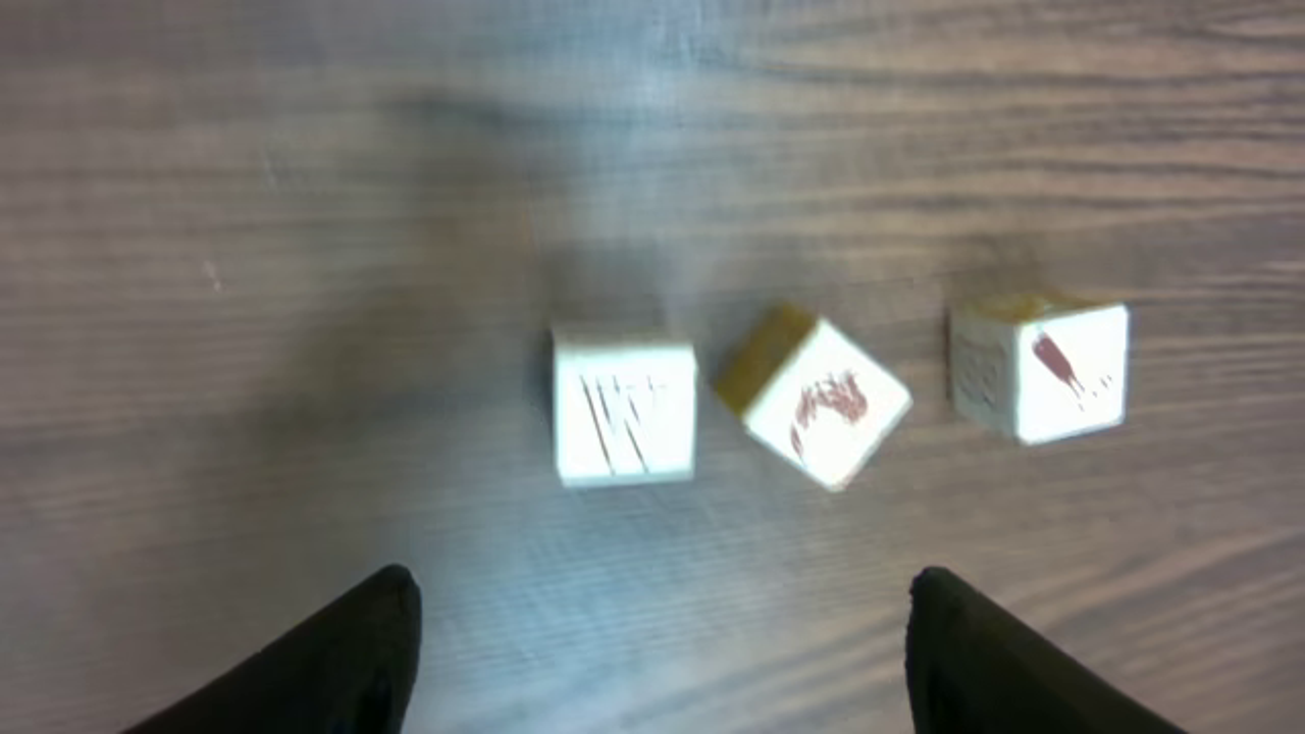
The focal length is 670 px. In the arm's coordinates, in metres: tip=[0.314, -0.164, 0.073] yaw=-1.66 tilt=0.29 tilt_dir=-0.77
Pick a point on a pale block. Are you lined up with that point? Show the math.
Pale block: at (622, 376)
Where the gripper would land: (606, 467)
Error right in the picture ≈ 0.003 m
Error up in the picture ≈ 0.021 m
Picture right, in the arm's axes = (cos(yaw), sin(yaw)) = (cos(-1.66), sin(-1.66)) = (-0.089, -0.996)
Picture up, in the arm's axes = (-sin(yaw), cos(yaw)) = (0.996, -0.089)
Move = error right × picture right + error up × picture up = 0.003 × (-0.089, -0.996) + 0.021 × (0.996, -0.089) = (0.021, -0.005) m
New position = tip + move = (0.314, -0.164) + (0.021, -0.005) = (0.335, -0.169) m
Distance to move = √(0.021² + (-0.005)²) = 0.022 m
Lined up (within 0.02 m)? 0.022 ≥ 0.02, so no
